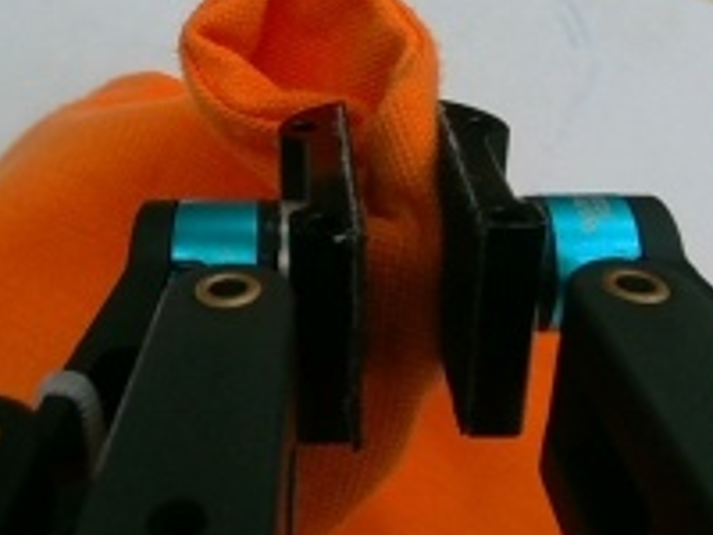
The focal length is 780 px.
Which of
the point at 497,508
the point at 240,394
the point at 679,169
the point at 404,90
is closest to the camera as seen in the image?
the point at 240,394

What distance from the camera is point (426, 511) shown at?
0.179 m

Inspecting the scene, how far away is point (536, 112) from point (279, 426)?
0.205 metres

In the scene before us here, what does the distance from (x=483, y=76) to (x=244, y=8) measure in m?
0.135

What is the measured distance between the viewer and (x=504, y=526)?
17.9 centimetres

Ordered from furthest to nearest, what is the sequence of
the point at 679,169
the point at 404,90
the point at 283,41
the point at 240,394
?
1. the point at 679,169
2. the point at 283,41
3. the point at 404,90
4. the point at 240,394

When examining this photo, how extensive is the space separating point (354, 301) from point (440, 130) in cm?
3.4

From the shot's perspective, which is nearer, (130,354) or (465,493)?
(130,354)

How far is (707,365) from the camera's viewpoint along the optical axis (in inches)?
2.67

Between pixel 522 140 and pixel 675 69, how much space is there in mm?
63

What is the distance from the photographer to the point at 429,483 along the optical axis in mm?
182

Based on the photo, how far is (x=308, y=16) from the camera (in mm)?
133

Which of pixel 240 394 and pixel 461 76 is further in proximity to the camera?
pixel 461 76

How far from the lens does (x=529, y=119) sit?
24.4cm

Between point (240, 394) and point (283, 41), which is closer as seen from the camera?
point (240, 394)

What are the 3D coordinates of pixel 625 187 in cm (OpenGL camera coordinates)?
(8.0, 2.4, -23.5)

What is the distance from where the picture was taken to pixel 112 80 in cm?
23.8

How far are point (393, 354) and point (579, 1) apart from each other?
20.4 centimetres

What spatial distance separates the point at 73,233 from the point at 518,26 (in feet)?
0.540

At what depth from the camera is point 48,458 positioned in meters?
0.062

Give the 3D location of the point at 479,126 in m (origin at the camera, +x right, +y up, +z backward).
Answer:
(0.017, 0.020, -0.111)

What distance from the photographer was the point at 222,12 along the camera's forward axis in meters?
0.131

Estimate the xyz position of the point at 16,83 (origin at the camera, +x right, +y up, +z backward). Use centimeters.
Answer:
(-10.9, 5.9, -24.0)
